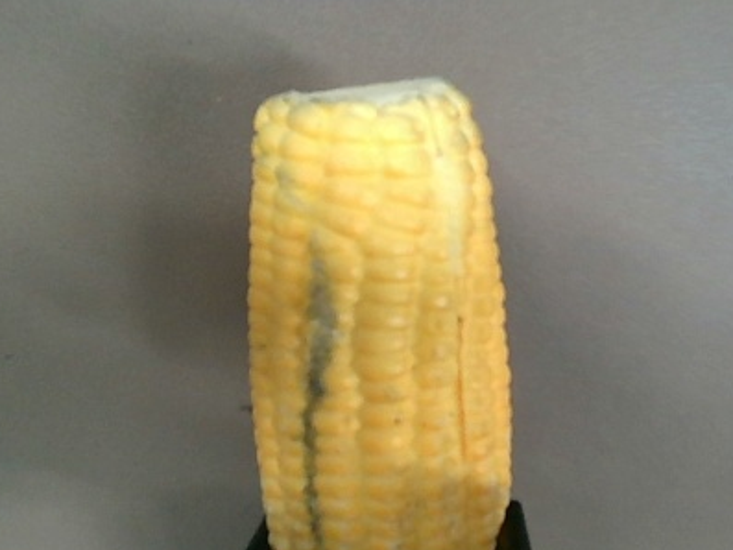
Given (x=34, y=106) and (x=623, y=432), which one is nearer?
(x=34, y=106)

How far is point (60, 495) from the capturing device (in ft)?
0.568

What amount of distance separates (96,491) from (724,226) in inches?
6.51

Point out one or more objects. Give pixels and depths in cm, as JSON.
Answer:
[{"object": "corn", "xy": [379, 445], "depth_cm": 12.1}]

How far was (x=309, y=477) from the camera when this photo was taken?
0.124 meters

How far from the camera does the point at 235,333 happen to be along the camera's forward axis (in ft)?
0.546

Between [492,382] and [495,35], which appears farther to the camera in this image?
[495,35]

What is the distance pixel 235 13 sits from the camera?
14.5 cm

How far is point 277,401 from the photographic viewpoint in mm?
122

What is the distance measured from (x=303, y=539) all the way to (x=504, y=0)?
11.5 cm

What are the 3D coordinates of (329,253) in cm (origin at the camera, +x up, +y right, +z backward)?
(0.3, -0.6, -11.4)

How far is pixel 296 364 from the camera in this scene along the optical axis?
119mm

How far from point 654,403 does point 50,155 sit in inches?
6.13

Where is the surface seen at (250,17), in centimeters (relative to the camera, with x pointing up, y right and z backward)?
(5.1, -2.3, -14.6)

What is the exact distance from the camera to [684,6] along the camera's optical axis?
153 millimetres

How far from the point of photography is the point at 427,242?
0.115 metres

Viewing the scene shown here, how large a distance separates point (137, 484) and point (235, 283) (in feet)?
0.180

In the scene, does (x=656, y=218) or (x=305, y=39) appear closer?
(x=305, y=39)
